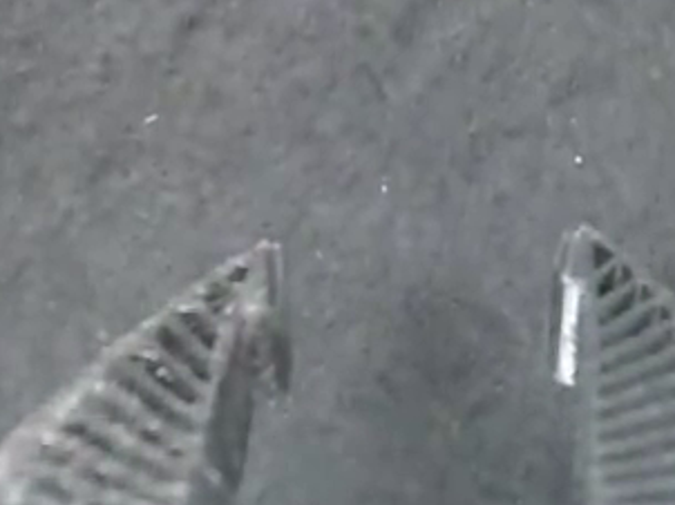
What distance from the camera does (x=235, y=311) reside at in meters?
0.11

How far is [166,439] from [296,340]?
0.06 meters

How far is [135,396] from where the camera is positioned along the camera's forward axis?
100 mm

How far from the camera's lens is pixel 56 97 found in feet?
0.51

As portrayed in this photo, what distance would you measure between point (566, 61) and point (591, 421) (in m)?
0.07

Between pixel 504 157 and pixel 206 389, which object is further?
pixel 504 157

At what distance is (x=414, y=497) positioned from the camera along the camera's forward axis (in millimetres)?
149

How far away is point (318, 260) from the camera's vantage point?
0.15m

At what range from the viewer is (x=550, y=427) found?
15.1cm

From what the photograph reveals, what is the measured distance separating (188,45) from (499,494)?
0.267ft

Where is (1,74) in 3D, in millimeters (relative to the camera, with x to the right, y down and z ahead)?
(-51, -27, 155)

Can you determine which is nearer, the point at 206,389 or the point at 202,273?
the point at 206,389

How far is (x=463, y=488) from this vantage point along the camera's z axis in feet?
0.49

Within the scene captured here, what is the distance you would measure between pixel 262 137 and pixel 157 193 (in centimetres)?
1.8

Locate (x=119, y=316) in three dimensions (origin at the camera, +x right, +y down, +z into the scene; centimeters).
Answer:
(-3.2, 0.9, 15.1)

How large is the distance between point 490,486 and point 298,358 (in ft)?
0.11

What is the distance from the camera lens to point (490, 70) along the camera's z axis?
0.515ft

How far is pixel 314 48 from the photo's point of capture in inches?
6.17

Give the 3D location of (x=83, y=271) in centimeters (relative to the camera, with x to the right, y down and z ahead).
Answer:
(-3.7, 0.3, 15.2)

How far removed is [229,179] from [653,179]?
0.07 metres

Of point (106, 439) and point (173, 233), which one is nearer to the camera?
point (106, 439)
